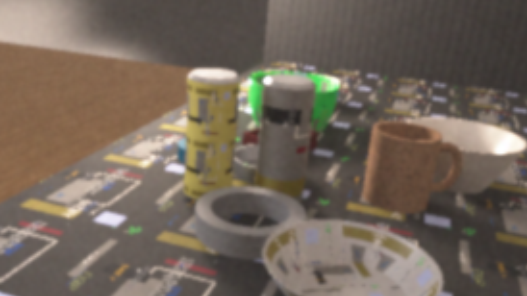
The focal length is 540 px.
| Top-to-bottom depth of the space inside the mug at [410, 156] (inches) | 3.1 |
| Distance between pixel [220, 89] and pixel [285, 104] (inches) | 2.6 |
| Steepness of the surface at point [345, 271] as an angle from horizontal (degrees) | 0 |
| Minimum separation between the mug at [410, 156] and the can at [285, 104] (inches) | 2.9 |
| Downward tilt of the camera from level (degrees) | 19 |
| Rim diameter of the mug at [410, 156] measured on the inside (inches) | 2.5 |
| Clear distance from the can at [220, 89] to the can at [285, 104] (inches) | 0.9 |
